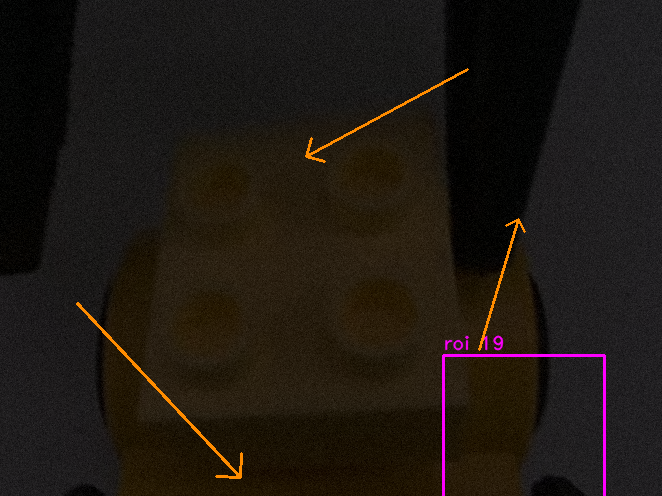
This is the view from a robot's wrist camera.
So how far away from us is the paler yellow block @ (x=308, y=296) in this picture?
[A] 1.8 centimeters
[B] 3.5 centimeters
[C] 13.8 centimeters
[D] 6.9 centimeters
D
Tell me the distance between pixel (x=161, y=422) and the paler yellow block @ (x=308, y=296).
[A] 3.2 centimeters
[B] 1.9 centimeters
B
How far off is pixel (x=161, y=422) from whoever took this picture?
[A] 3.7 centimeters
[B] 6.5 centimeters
B
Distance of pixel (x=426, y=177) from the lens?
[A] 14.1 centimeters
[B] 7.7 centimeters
B
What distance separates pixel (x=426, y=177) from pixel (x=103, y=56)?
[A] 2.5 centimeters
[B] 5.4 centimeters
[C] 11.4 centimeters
C
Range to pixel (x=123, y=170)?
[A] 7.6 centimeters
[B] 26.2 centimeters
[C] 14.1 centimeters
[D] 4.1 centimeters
C
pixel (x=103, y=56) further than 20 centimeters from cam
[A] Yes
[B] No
B
